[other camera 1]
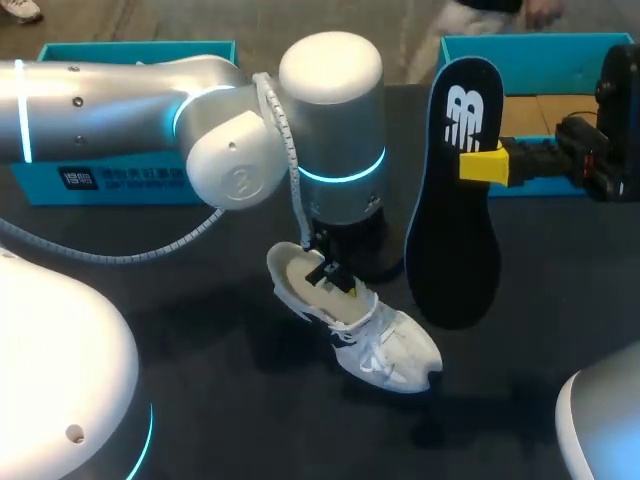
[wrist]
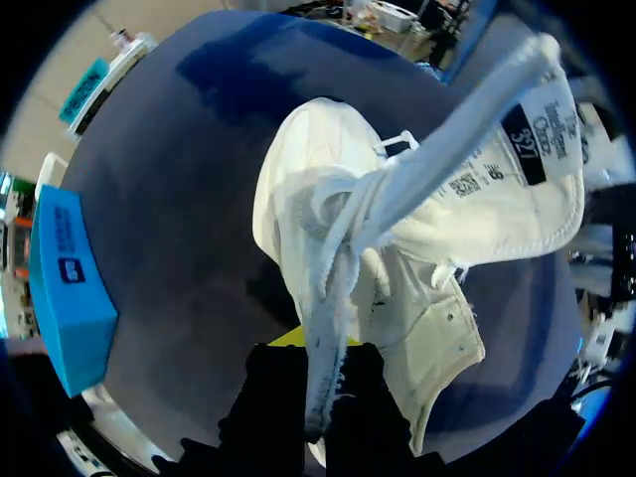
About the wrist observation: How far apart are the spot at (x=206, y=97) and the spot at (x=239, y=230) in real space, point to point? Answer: 233mm.
